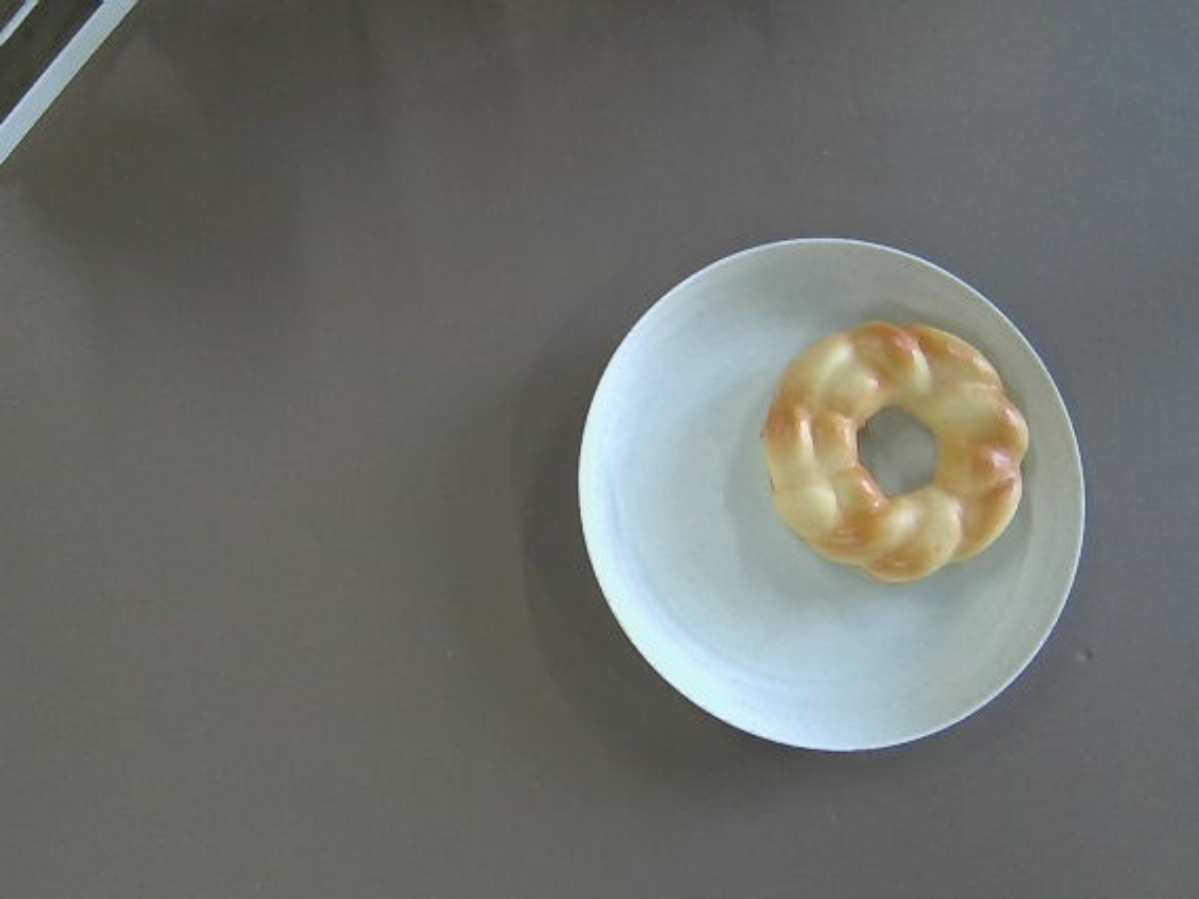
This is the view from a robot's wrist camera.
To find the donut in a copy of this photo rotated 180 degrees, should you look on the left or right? left
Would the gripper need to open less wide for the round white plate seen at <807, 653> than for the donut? no
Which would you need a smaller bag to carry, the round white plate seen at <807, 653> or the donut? the donut
